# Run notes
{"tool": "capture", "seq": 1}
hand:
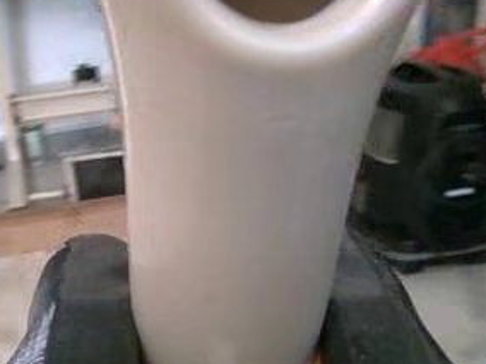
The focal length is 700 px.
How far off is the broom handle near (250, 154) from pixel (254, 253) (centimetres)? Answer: Around 1 cm, point to point.
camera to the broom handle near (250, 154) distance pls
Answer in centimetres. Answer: 6 cm, roughly.
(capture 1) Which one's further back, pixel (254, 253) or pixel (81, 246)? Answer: Pixel (81, 246), by depth.
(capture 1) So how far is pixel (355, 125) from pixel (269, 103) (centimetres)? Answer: roughly 1 cm
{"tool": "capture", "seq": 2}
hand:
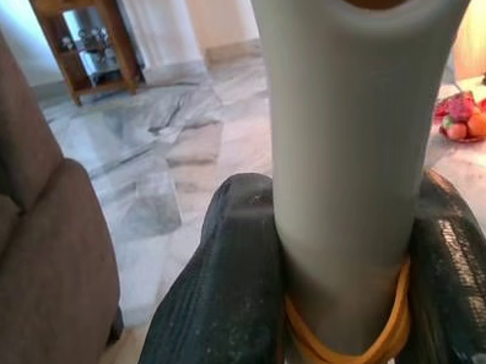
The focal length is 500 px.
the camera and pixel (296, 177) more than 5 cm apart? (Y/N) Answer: Y
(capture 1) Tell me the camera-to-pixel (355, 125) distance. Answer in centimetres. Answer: Roughly 6 cm.
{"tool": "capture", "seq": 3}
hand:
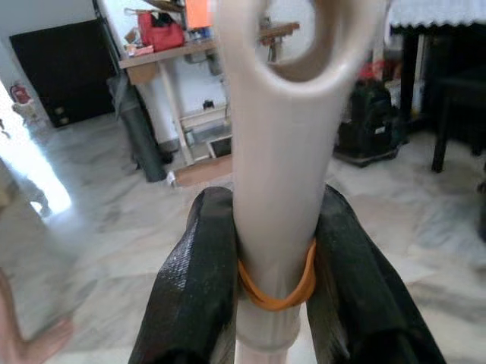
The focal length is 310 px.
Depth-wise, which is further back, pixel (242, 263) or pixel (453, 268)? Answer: Pixel (453, 268) is deeper.
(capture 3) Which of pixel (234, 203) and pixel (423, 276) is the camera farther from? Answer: Pixel (423, 276).
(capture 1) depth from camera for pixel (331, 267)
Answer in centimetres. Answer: Roughly 7 cm from the viewpoint.
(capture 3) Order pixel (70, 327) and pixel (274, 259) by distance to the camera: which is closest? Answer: Pixel (274, 259) sits closer.
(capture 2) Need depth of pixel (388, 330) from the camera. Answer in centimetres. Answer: 7 cm from the camera.
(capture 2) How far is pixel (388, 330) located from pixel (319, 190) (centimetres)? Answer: 2 cm
